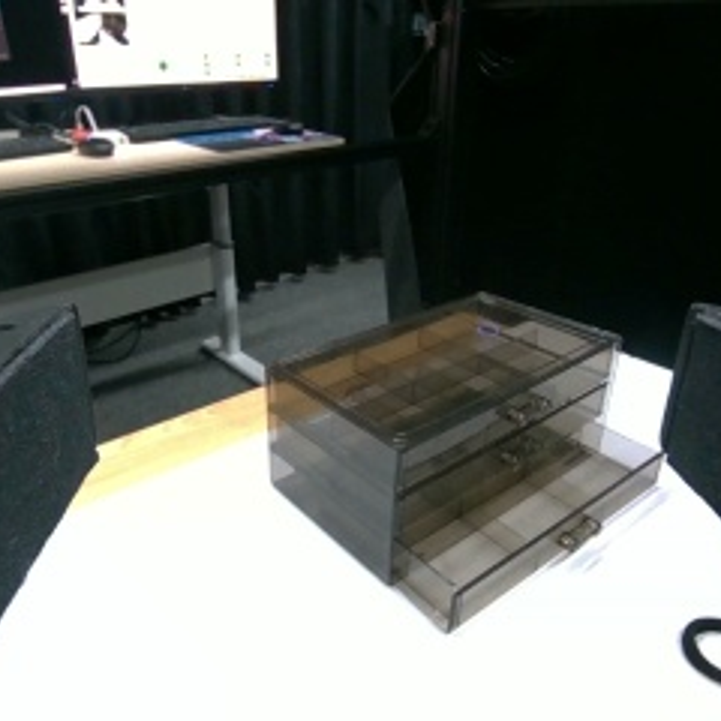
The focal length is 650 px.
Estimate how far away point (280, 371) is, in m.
0.437
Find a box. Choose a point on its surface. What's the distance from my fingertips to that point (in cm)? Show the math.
Where the fingertips would meet: pixel (362, 332), depth ≈ 10.8 cm
Box: pixel (449, 422), depth ≈ 38.1 cm
Forward = object depth − fingertip depth = 38.1 − 10.8 = 27.3 cm
Right of the fingertips ≈ 6.3 cm
Down from the fingertips ≈ 4.0 cm
Straight-line distance = √(forward² + right² + down²) = √(27.3² + 6.3² + 4.0²) = 28.3 cm
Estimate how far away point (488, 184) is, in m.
1.297
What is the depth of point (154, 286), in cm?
197.1
